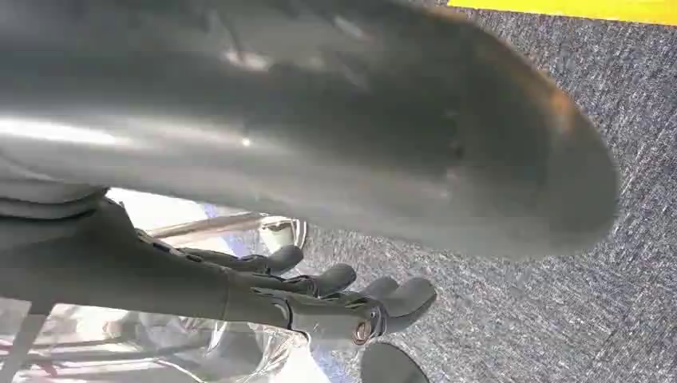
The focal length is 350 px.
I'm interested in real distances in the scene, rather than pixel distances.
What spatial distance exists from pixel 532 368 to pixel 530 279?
179 millimetres

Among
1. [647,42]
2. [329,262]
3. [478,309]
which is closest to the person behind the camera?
[647,42]

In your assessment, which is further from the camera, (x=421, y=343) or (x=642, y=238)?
(x=421, y=343)

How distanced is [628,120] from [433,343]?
603mm

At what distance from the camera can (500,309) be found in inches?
27.47

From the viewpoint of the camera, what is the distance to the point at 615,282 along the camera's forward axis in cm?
54.6

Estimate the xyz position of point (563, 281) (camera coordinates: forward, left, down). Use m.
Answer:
(0.602, -0.395, 0.154)

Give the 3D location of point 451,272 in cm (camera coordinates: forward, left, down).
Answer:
(77.1, -25.1, 17.5)

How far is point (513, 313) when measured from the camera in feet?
2.22

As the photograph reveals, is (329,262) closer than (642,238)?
No

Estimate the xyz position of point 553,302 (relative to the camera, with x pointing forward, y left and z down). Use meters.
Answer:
(0.619, -0.388, 0.197)

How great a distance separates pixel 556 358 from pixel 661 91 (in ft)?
1.55

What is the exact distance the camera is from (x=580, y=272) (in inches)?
22.86

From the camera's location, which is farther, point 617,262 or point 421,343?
point 421,343

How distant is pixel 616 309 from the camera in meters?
0.55

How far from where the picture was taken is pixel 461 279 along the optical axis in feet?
2.48

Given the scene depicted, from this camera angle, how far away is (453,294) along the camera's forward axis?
2.544ft

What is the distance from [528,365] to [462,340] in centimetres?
13.8

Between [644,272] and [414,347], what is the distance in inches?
20.54

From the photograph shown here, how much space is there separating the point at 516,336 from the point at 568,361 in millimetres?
92

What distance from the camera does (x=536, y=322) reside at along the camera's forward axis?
64.8 centimetres

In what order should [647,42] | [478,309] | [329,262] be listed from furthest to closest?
[329,262], [478,309], [647,42]

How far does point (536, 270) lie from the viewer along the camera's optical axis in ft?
2.08
